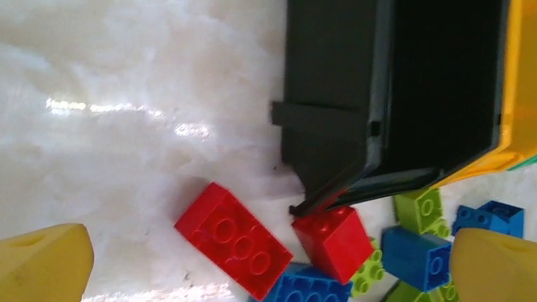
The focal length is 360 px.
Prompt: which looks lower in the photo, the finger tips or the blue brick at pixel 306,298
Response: the blue brick at pixel 306,298

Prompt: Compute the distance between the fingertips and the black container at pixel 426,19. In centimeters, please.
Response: 19.6 cm

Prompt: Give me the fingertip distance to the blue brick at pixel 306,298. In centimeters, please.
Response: 15.1 cm

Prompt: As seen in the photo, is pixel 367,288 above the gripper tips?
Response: no

